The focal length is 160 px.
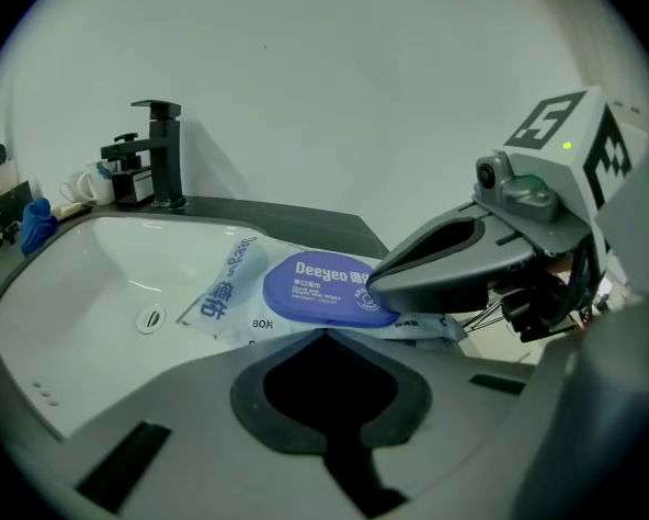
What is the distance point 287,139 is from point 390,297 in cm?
31.0

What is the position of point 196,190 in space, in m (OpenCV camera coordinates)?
(-0.264, -0.142, 0.274)

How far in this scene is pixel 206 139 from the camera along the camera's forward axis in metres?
0.222

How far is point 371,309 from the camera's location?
127 mm

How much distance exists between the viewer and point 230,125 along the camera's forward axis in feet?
0.718

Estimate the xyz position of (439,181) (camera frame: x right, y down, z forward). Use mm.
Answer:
(290, -195, 344)

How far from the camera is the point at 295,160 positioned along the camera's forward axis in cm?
28.3

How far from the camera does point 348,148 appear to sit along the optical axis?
28.4 centimetres

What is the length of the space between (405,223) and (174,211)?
1.674 ft

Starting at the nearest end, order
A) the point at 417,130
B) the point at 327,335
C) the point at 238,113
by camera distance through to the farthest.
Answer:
the point at 327,335 < the point at 238,113 < the point at 417,130

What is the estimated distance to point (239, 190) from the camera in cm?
29.7

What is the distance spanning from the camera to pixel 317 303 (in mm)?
123

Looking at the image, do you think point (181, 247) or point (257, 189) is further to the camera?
point (257, 189)

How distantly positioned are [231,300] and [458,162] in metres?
0.533

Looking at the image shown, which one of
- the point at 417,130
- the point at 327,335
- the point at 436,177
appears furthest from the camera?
the point at 436,177

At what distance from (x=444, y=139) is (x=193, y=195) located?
0.572m

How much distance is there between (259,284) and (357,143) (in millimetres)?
315

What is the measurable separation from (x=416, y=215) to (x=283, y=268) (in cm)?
40.3

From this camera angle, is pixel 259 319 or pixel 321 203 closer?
pixel 259 319

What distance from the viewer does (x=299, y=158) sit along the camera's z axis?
282 millimetres

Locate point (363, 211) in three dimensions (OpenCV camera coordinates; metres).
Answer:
(0.092, -0.115, 0.374)

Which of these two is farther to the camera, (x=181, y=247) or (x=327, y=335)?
(x=181, y=247)

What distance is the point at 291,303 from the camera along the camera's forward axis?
119 millimetres
